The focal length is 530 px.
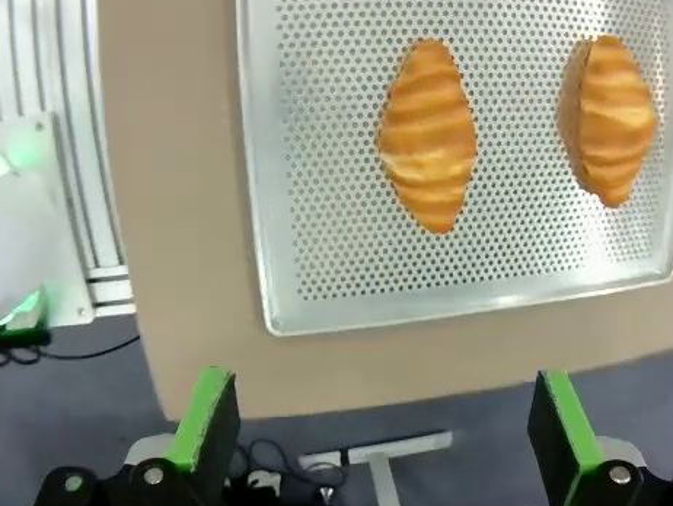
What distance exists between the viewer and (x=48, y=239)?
0.502m

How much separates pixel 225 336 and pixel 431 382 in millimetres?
198

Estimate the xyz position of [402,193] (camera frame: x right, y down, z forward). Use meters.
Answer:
(0.049, -0.045, 0.390)

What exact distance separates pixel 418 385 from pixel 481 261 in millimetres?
135

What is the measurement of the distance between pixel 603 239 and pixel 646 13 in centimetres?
21.5

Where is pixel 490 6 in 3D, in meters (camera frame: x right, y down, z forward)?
(0.117, -0.192, 0.368)

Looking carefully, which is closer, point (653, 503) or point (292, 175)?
point (653, 503)

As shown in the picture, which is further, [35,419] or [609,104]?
[35,419]

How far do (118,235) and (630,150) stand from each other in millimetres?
507

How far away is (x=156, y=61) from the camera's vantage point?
14.31 inches

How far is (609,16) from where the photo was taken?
37.6 cm

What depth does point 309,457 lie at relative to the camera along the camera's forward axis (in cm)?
164.7

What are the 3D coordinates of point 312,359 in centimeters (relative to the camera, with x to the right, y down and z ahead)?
(-2.2, 9.5, 46.6)

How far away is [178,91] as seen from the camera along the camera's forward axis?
1.225 ft

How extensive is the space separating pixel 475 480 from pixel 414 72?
1.774 m

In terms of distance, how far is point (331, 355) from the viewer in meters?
0.466

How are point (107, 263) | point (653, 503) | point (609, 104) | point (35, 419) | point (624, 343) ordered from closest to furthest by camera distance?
1. point (653, 503)
2. point (609, 104)
3. point (624, 343)
4. point (107, 263)
5. point (35, 419)

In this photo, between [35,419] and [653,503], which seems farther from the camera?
[35,419]

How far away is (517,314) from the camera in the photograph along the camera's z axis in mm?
470

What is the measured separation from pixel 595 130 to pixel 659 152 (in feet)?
0.350

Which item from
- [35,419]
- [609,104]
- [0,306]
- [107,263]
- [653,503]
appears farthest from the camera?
[35,419]

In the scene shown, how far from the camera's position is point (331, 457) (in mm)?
1641

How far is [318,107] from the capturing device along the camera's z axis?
0.387 metres
